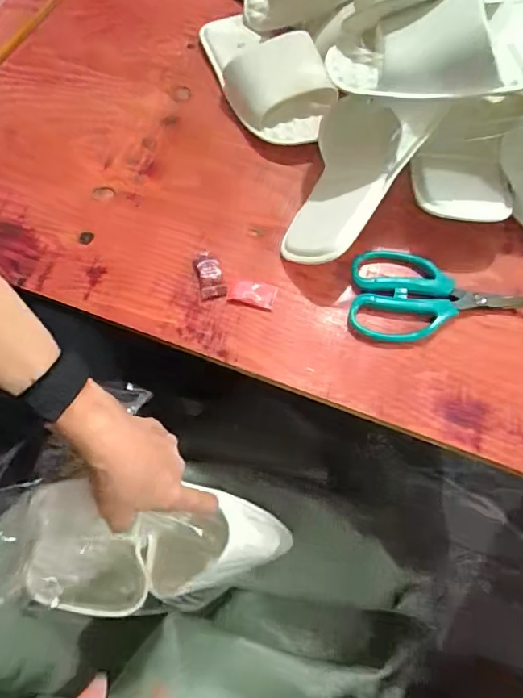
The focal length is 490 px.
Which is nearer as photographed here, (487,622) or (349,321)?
(349,321)

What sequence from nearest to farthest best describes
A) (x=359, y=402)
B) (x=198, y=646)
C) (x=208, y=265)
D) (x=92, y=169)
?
(x=359, y=402) < (x=208, y=265) < (x=92, y=169) < (x=198, y=646)

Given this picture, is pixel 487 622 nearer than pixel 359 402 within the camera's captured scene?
No

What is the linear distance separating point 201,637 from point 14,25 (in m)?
0.771

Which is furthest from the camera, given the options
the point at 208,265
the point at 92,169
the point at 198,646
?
the point at 198,646

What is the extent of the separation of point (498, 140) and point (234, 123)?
0.254 m

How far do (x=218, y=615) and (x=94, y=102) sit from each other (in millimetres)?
610

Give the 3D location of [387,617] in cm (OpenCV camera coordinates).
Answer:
(15.3, 32.2, 64.9)

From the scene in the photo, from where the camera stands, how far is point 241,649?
582mm

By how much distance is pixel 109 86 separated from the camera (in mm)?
532

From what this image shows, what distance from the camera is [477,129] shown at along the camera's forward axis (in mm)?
401

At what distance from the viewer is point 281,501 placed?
55.2 cm

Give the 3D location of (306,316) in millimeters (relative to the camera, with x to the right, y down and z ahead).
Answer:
(37, -30, 413)

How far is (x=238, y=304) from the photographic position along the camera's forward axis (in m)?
0.418

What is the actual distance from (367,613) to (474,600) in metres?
0.240

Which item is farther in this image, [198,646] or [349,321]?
[198,646]

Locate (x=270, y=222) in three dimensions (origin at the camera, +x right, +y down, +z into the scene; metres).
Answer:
(0.008, -0.122, 0.450)

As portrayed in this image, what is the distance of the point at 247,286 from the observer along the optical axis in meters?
0.421

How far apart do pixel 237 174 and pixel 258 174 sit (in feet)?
0.069

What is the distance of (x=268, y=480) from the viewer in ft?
1.857

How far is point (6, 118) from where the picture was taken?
20.68 inches

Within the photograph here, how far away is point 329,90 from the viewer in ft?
1.497

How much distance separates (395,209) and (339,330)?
12.6 centimetres
